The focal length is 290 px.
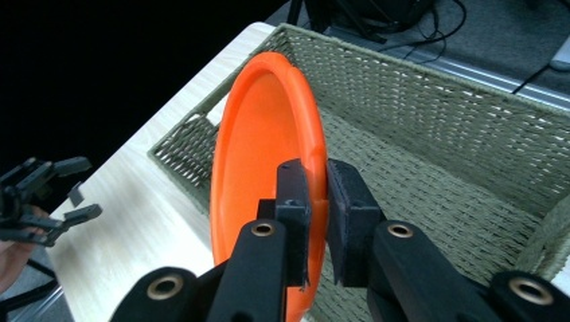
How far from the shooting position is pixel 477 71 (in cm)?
130.7

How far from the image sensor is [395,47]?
1.522 m

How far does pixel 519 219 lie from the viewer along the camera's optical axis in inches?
12.06

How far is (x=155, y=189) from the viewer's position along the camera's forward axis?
49.7 cm

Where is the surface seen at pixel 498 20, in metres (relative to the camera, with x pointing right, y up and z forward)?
(1.038, 0.683, 1.410)

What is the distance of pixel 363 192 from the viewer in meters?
0.080

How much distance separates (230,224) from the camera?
238 millimetres

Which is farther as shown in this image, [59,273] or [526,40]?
[526,40]

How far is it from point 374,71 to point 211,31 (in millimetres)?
1094

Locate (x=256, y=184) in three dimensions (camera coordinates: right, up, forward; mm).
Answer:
(-21, -18, 218)

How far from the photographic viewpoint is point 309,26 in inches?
62.53

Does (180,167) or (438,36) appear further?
(438,36)

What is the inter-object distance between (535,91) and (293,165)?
1.500 metres

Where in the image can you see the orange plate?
(262,146)

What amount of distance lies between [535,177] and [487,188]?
0.145ft

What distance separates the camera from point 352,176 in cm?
9.0

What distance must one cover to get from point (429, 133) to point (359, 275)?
0.342 meters

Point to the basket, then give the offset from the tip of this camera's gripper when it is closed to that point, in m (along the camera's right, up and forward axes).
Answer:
[436, 126], offset (0.174, 0.048, 0.239)

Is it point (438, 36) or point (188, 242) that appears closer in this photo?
point (188, 242)
